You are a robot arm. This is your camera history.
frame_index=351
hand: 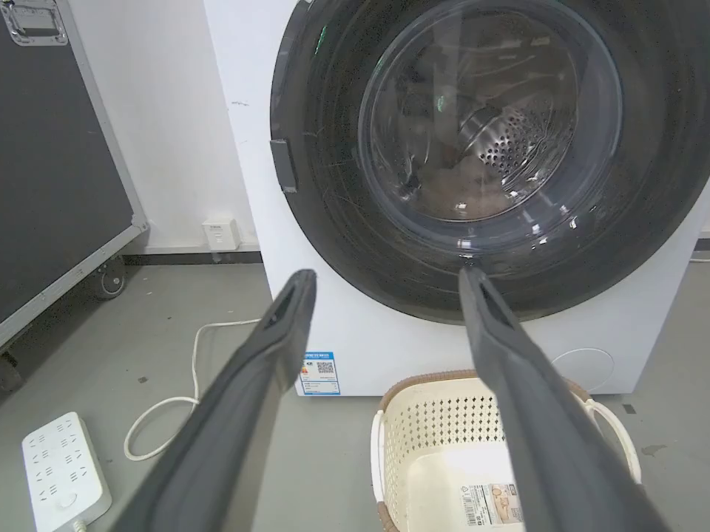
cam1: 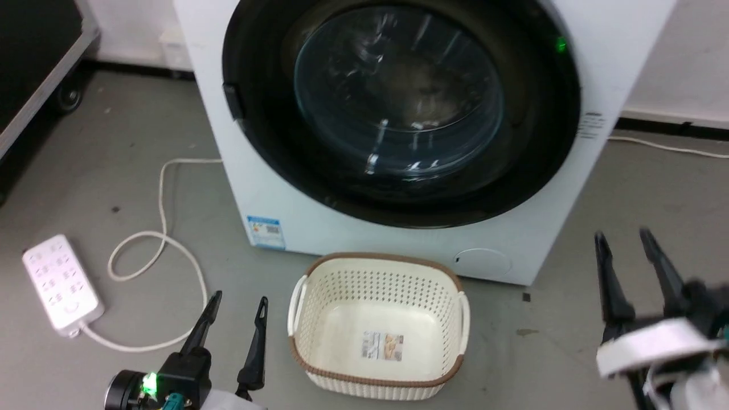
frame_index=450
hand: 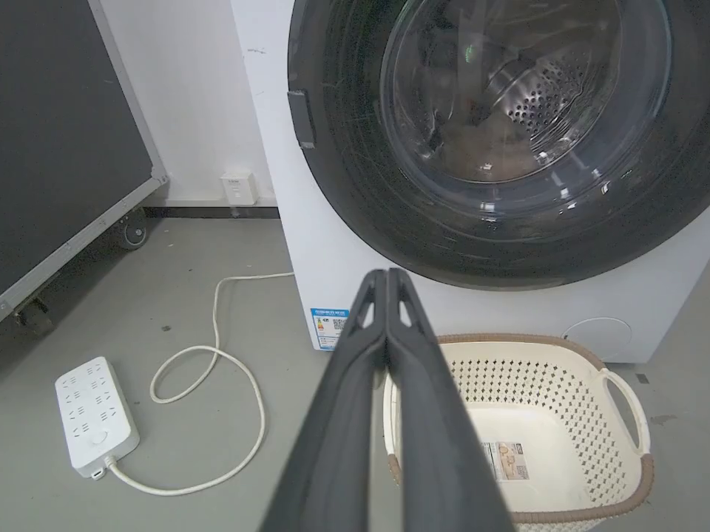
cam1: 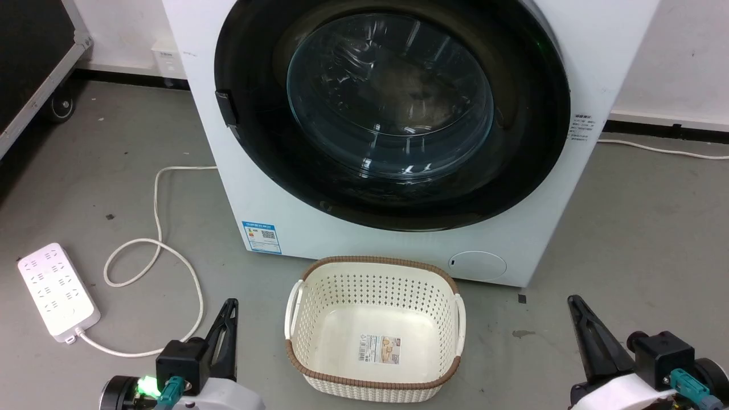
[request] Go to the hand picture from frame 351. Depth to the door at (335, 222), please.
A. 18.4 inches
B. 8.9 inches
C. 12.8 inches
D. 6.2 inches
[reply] A.
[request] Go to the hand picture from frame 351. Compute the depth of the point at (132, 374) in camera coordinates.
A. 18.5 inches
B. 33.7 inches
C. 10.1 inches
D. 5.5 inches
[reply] B.
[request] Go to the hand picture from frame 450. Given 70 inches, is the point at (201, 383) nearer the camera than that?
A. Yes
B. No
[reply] A.
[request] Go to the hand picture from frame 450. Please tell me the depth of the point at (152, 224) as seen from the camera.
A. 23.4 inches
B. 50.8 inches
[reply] B.
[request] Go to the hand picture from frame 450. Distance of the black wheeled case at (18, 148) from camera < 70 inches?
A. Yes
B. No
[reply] A.
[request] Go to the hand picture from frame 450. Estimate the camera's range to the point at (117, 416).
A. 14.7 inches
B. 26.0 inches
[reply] B.
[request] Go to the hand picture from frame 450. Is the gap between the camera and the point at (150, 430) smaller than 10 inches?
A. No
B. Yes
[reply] A.
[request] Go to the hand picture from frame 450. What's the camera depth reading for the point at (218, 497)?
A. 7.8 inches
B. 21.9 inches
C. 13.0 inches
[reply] B.
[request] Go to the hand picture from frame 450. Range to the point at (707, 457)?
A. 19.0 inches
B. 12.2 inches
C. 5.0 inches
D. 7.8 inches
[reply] A.
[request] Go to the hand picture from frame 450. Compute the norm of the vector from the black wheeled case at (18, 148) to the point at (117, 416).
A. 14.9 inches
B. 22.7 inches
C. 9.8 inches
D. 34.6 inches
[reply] B.
